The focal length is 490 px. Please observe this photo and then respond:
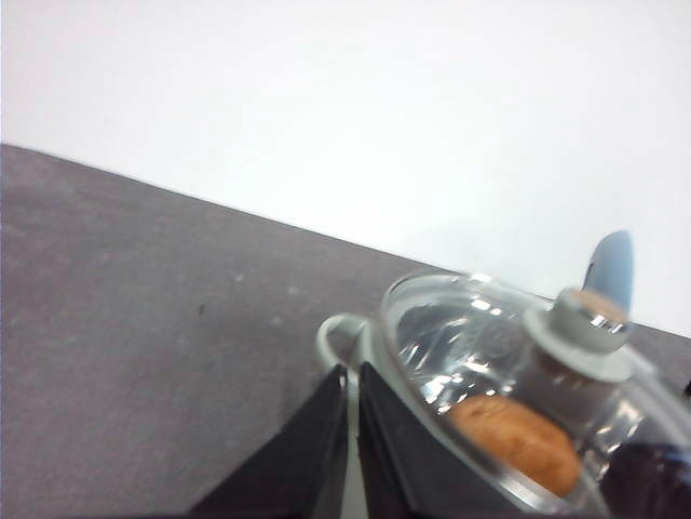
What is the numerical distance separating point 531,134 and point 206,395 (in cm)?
59.9

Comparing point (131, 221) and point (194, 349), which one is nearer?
point (194, 349)

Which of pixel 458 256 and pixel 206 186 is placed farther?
pixel 458 256

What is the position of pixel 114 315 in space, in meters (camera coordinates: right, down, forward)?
(-0.219, 0.050, 0.442)

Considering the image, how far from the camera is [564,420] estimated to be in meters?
0.35

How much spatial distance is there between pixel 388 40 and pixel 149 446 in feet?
1.84

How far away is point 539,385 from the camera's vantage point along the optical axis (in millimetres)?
342

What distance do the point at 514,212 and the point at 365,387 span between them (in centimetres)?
75.2

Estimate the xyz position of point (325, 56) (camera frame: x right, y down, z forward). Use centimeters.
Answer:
(-4.6, -27.2, 66.2)

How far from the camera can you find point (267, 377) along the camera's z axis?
440 millimetres

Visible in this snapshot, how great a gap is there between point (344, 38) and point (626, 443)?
0.56 metres

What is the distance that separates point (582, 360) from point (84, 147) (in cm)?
68.5

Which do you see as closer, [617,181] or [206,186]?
[206,186]

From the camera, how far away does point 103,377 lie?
14.73 inches

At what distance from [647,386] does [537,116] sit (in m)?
0.47

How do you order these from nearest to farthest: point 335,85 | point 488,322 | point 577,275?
point 488,322 → point 335,85 → point 577,275

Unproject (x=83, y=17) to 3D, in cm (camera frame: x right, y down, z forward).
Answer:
(-34.4, -30.0, 61.2)

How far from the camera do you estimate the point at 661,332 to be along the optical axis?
3.157 ft

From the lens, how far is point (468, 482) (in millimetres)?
77

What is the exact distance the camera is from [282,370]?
17.92 inches

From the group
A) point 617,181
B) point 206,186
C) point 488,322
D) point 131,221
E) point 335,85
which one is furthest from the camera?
point 617,181

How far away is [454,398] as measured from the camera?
0.41 m

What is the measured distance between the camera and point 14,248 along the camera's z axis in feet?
1.56
